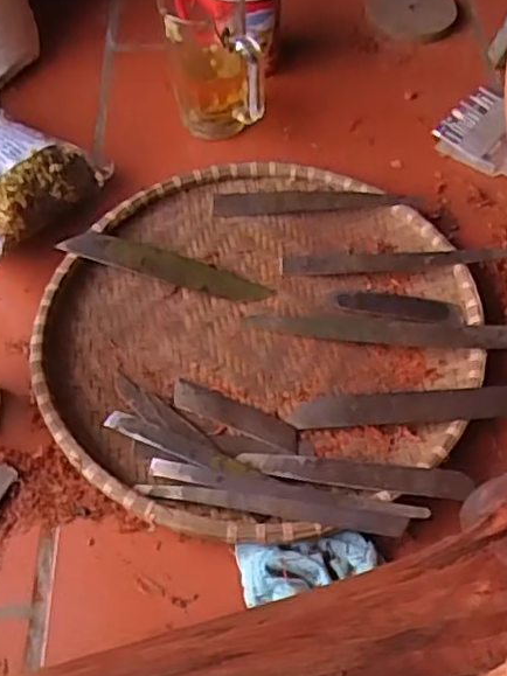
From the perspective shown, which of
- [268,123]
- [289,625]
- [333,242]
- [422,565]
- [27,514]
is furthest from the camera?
[268,123]

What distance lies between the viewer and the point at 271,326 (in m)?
0.563

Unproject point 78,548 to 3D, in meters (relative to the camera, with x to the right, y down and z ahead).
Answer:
(-0.120, 0.144, 0.478)

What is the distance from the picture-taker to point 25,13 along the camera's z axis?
749 millimetres

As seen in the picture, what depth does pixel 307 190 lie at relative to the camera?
627 millimetres

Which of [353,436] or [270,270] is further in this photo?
[270,270]

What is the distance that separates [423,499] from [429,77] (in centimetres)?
46.5

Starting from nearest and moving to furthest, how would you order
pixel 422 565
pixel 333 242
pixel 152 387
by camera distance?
pixel 422 565 → pixel 152 387 → pixel 333 242

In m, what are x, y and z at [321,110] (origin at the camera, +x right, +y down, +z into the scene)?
(0.069, -0.231, 0.706)

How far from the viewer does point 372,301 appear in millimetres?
566

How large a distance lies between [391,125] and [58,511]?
0.472 meters

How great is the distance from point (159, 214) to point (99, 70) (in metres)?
0.258

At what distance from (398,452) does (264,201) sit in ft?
0.856

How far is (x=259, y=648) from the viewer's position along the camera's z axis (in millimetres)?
234

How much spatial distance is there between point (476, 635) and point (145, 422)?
0.323 meters

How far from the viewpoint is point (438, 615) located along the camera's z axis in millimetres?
238

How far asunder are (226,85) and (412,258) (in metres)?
0.244

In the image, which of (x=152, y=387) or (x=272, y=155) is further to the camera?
(x=272, y=155)

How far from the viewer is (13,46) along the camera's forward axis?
0.720 metres

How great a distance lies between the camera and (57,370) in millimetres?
533

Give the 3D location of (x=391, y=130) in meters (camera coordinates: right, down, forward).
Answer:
(0.136, -0.204, 0.681)

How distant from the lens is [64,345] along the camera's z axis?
0.550 metres

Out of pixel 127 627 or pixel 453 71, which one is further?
pixel 453 71
